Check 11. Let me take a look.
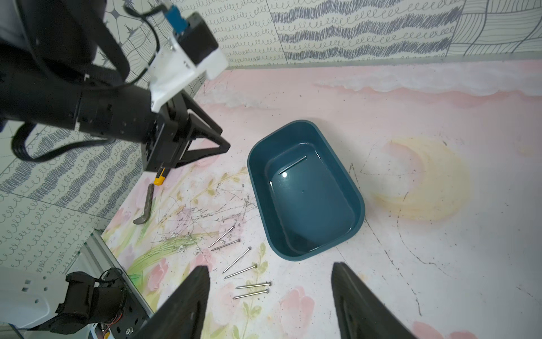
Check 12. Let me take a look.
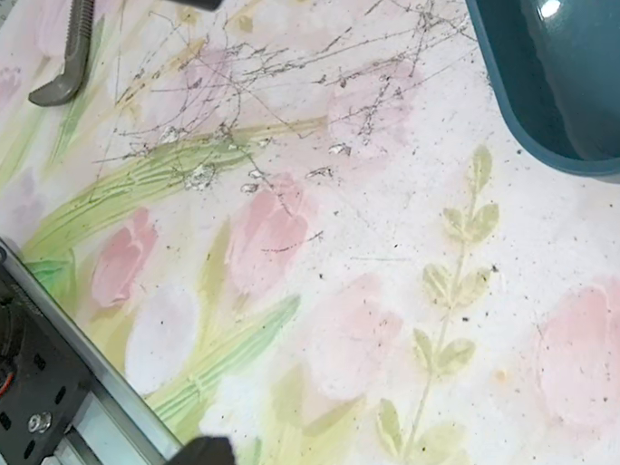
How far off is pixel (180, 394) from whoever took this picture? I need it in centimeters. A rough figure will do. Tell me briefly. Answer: Looks like 44 cm.
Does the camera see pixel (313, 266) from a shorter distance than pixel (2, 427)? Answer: yes
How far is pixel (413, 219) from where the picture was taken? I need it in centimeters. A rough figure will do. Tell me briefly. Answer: It's about 36 cm away.
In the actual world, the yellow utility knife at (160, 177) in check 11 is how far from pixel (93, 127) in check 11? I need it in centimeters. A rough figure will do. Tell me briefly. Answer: 47 cm or so.
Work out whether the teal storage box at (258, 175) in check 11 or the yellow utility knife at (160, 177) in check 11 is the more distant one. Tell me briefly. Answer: The more distant is the yellow utility knife.
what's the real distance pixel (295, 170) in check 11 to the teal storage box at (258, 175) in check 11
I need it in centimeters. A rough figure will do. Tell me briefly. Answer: I get 8 cm.
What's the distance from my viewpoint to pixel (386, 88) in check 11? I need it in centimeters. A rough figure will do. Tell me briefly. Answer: It's 43 cm away.
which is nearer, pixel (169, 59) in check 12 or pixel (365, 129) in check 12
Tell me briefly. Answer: Pixel (365, 129) in check 12 is in front.
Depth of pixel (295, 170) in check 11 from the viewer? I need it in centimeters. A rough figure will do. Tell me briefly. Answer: 43 cm from the camera.
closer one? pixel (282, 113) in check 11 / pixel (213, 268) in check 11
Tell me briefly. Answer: Pixel (213, 268) in check 11, it seems.
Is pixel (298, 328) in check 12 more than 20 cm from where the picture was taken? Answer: yes
